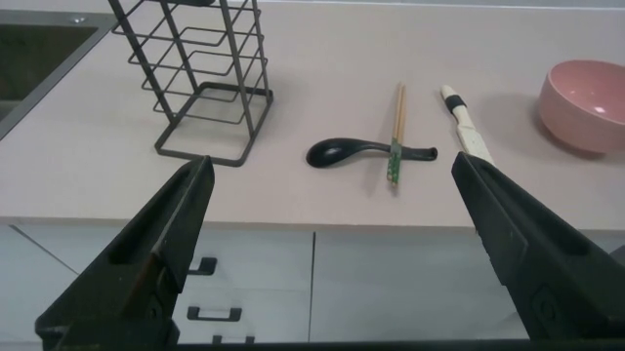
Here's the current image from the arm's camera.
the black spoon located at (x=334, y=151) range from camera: 37.1 centimetres.
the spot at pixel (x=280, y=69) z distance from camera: 51.7 centimetres.
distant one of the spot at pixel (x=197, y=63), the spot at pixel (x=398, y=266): The spot at pixel (x=197, y=63).
